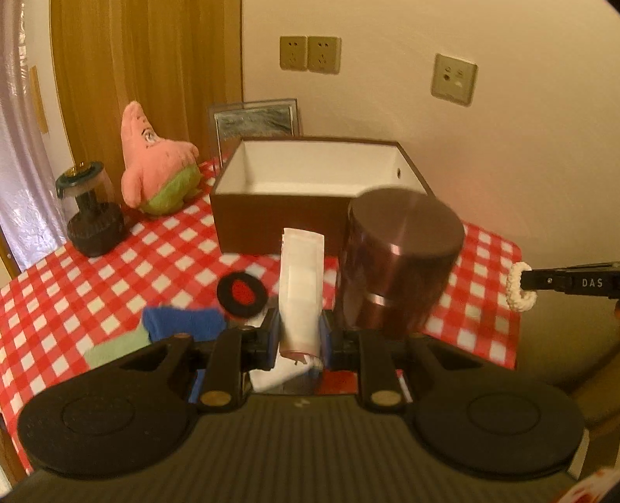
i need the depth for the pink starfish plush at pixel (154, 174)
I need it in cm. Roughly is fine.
47 centimeters
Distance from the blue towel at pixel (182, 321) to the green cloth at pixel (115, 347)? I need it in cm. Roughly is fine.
9 centimeters
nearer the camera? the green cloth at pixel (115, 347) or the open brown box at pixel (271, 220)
the green cloth
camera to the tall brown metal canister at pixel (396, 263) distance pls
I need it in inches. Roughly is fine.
8 inches
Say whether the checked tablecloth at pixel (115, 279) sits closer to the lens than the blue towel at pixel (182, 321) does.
no
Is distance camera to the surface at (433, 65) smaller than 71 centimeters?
yes
